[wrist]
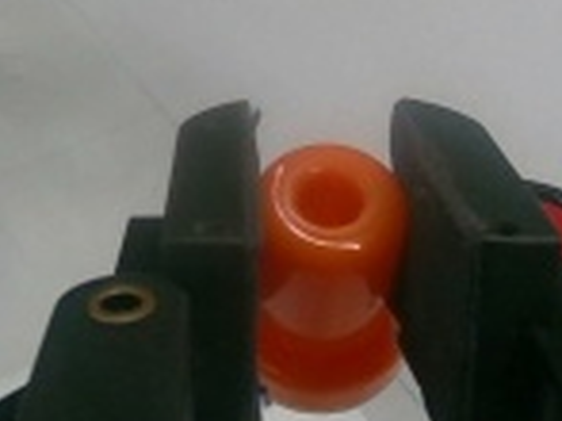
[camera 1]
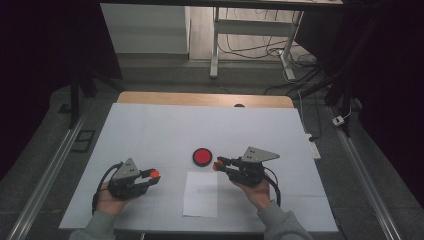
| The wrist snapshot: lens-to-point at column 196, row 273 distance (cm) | 7.5 |
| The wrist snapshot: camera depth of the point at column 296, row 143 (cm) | 29.9 |
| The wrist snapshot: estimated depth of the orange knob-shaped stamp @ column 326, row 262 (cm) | 9.1 |
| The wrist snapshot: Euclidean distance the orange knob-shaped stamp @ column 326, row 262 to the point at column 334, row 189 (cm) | 1.0 |
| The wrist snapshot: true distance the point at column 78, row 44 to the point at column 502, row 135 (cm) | 19.0 |
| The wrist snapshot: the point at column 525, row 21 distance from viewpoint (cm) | 34.4 |
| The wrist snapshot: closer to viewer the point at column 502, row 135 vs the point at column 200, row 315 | point at column 200, row 315 |
